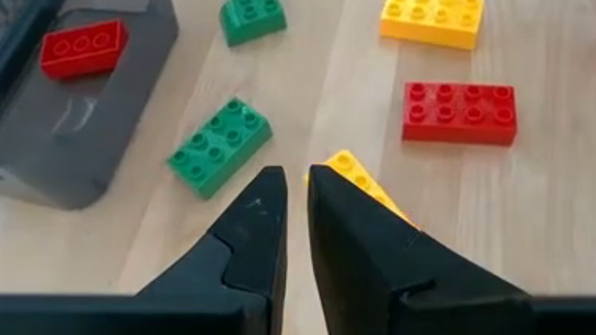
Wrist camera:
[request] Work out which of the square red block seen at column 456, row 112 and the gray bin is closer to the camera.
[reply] The square red block.
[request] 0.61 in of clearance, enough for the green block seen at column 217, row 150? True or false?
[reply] False.
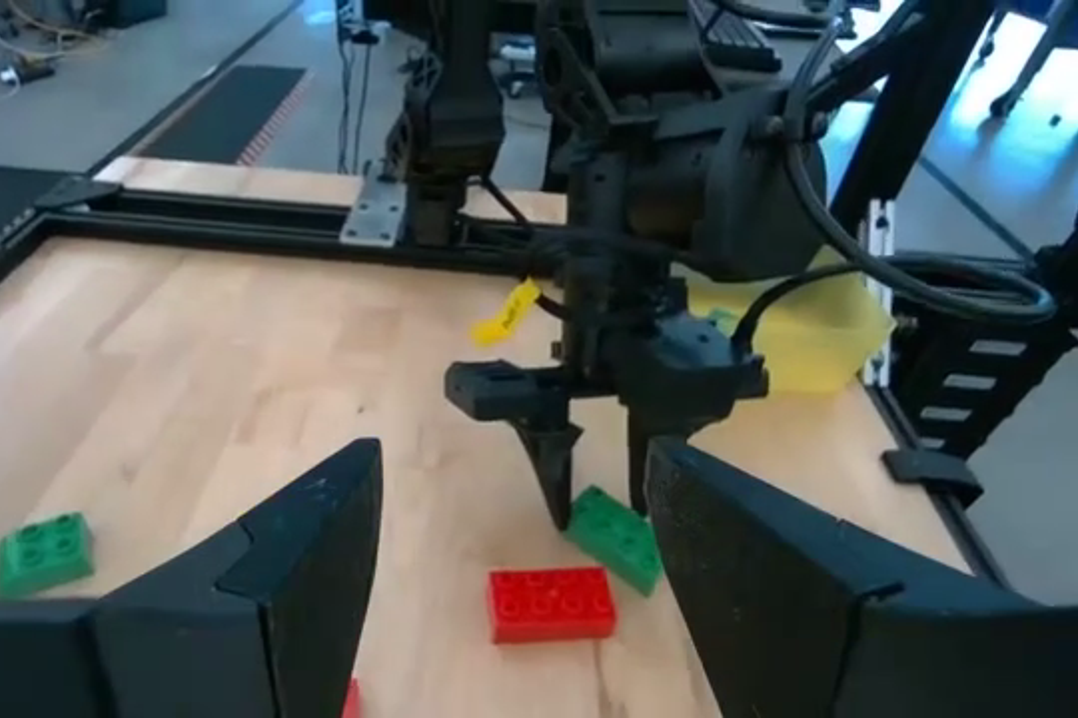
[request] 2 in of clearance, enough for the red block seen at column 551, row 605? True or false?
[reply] True.
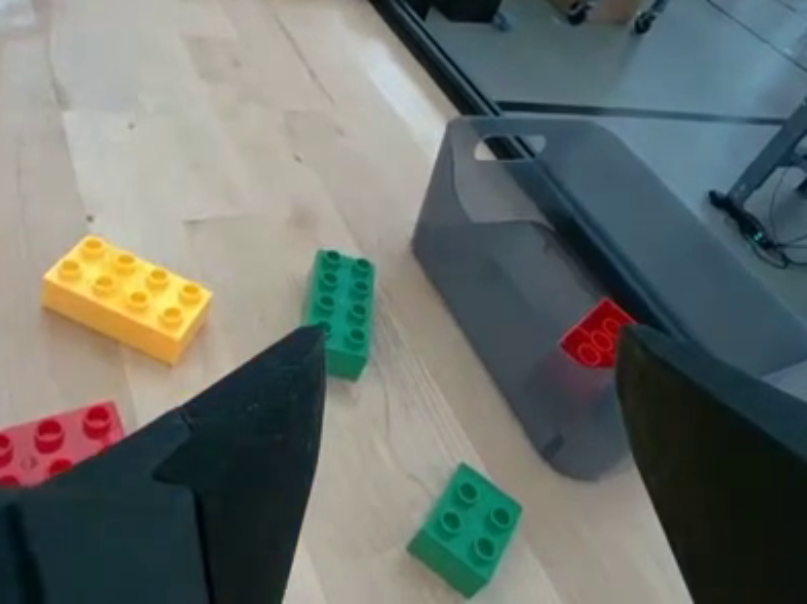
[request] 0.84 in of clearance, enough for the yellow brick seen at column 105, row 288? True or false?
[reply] False.
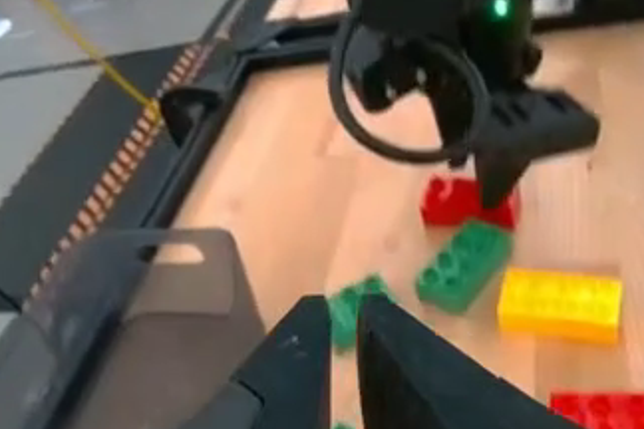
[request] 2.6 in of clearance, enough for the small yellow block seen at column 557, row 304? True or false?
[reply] True.
